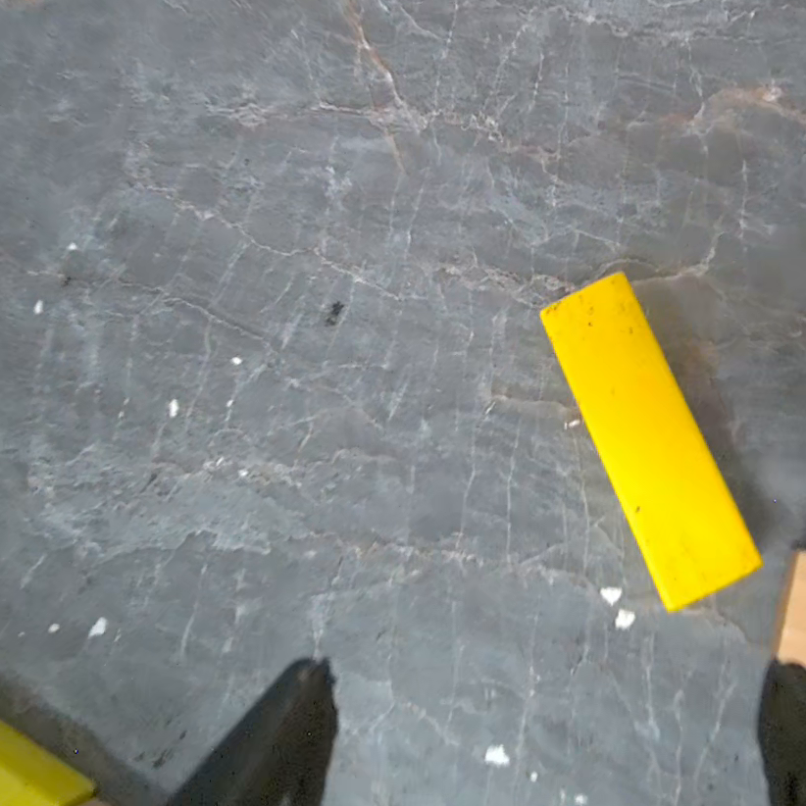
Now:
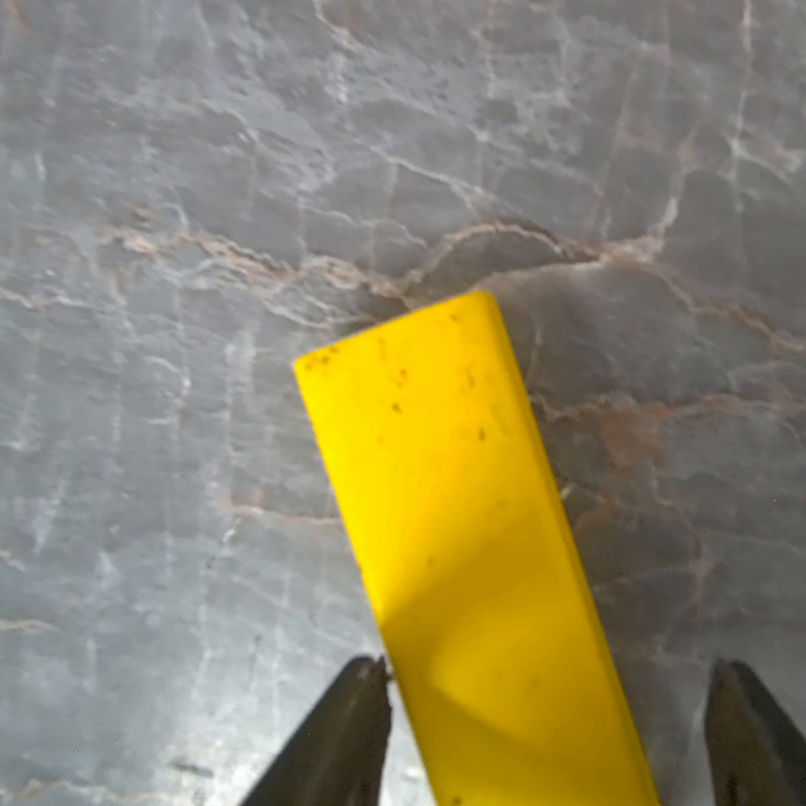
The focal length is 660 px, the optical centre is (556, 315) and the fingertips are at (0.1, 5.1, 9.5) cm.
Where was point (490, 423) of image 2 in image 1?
[634, 324]
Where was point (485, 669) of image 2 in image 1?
[644, 444]
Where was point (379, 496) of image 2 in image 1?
[580, 359]
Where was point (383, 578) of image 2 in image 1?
[586, 398]
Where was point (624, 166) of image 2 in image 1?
[688, 232]
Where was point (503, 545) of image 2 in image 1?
[646, 382]
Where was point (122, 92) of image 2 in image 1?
[450, 203]
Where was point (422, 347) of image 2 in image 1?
[599, 296]
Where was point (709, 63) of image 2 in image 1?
[727, 186]
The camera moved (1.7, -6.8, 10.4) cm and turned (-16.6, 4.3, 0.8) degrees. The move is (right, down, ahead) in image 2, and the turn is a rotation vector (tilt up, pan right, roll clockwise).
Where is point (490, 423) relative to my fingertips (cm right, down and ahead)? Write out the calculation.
In image 1: (634, 324)
Lens distortion: small
With the camera's turn undone = (634, 324) rotated by (16.6, -4.3, -0.8) degrees = (585, 128)
Disparity in y = 128 - 423 = -295 px
Pixels from centre = 128 - 315 = -187 px
Depth = (focal length × move down - pixels from centre × move ahead) / disparity = (660 × (-6.8) - (-187) × 10.4) / (-295) = (-4488 - (-1944.8)) / (-295) = -2543.2 / (-295) = 8.6 cm
Right of the camera = (x - centre x) × depth / focal length = (490 - 556) × 8.6 / 660 = -0.9 cm
Down from the camera = (y - centre y) × depth / focal length = (423 - 315) × 8.6 / 660 = 1.4 cm
Offset = (right, down, depth) - fingertips = (-0.9, 1.4, 8.6) - (0.1, 5.1, 9.5) = (-1.0, -3.7, -0.9) cm
Would the fingertips close on that exact spot? no
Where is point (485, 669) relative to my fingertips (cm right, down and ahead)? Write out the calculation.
In image 1: (644, 444)
Lens distortion: small
With the camera's turn undone = (644, 444) rotated by (16.6, -4.3, -0.8) degrees = (593, 250)
Disparity in y = 250 - 669 = -419 px
Pixels from centre = 250 - 315 = -65 px
Depth = (focal length × move down - pixels from centre × move ahead) / disparity = (660 × (-6.8) - (-65) × 10.4) / (-419) = (-4488 - (-676)) / (-419) = -3812 / (-419) = 9.1 cm
Right of the camera ≈ -1.0 cm
Down from the camera ≈ 4.5 cm
Offset = (right, down, depth) - fingertips = (-1.0, 4.5, 9.1) - (0.1, 5.1, 9.5) = (-1.1, -0.6, -0.4) cm
Would the fingertips close on that exact spot? yes
